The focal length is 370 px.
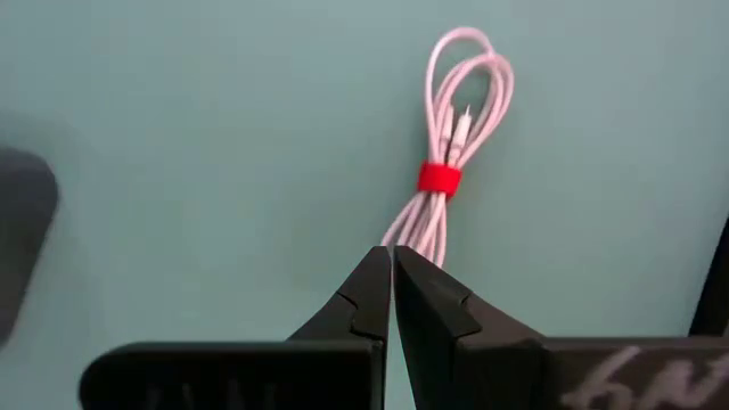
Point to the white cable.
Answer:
(459, 136)

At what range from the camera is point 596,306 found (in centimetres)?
19.0

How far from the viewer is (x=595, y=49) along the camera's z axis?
0.190 m

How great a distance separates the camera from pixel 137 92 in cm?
21.0

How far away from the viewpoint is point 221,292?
206 mm

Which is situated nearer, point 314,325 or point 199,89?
point 314,325

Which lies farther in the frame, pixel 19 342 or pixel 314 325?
pixel 19 342

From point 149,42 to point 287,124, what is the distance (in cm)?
9.4

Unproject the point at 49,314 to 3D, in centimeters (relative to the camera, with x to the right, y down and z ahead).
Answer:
(-18.2, 6.6, 21.4)

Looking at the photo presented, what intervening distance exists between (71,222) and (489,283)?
237 mm

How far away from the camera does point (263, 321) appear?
0.204 meters

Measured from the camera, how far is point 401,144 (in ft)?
0.649

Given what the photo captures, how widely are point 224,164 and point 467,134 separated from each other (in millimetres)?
131

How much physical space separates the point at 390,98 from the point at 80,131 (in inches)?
7.05

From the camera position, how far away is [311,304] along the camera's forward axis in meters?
0.202

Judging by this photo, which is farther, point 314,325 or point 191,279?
point 191,279

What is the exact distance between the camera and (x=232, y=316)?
0.673ft

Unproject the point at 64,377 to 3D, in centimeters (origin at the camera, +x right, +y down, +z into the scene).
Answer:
(-17.2, 10.2, 21.3)
